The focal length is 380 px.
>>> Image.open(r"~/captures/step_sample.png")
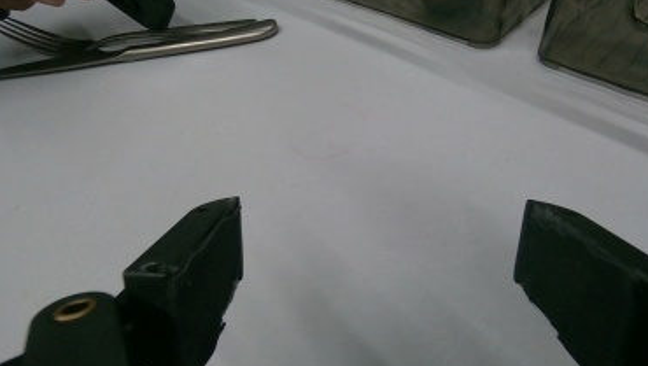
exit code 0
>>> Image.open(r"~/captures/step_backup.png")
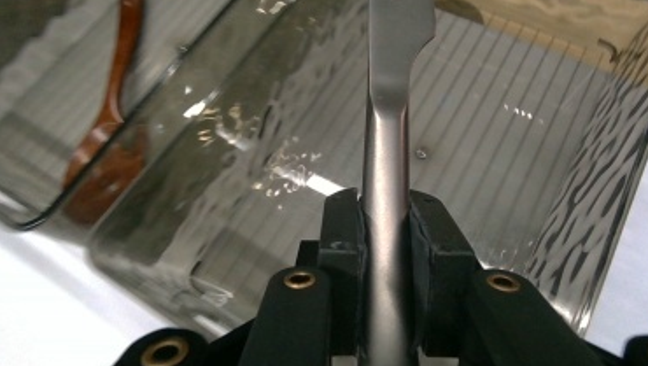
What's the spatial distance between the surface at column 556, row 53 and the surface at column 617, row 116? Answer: 0.076 m
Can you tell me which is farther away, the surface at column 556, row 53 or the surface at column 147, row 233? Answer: the surface at column 556, row 53
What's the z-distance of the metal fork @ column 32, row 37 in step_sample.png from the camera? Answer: 0.304 m
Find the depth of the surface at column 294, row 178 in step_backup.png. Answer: 0.217 m
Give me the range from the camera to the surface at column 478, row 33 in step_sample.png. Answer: 0.204 m
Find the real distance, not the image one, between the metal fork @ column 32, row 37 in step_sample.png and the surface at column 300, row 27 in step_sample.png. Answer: 0.213 m
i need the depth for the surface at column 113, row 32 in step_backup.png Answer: 0.275 m
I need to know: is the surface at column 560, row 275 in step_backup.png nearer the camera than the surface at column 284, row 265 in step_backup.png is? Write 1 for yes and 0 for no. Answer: 1
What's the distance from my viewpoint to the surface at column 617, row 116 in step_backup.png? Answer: 0.174 m
